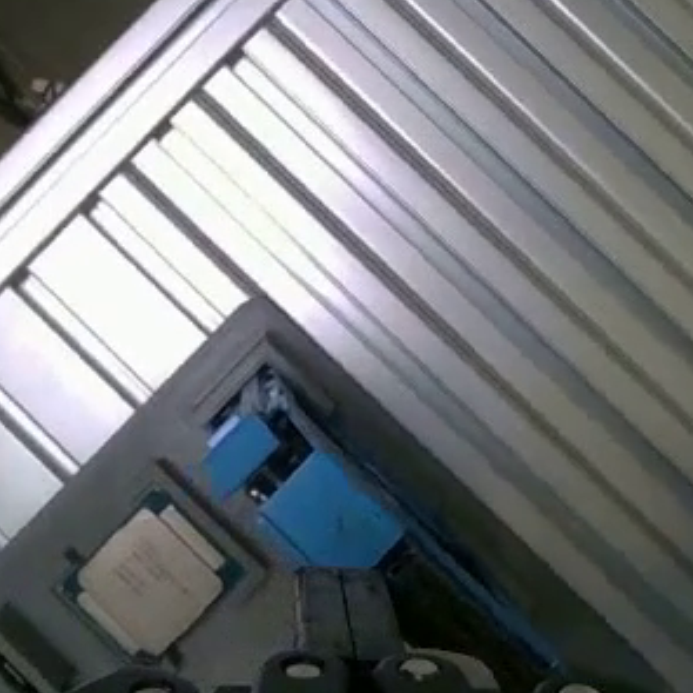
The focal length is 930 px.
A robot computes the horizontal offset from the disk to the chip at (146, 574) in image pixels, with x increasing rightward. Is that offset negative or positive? negative
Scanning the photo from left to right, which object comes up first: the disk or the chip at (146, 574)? the chip
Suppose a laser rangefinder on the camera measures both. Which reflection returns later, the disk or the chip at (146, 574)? the chip
